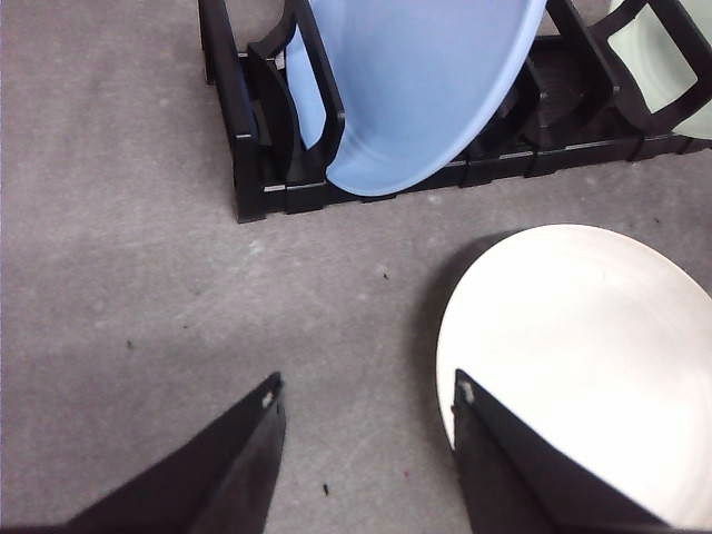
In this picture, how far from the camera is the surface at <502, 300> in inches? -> 12.5
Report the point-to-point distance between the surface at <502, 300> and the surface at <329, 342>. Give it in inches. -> 4.4
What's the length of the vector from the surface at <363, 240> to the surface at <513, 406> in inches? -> 5.3
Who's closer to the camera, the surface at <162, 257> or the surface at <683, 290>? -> surface at <162, 257>
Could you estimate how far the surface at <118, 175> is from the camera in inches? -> 11.9
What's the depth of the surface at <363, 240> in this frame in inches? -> 12.6
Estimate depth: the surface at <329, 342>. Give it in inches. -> 11.4
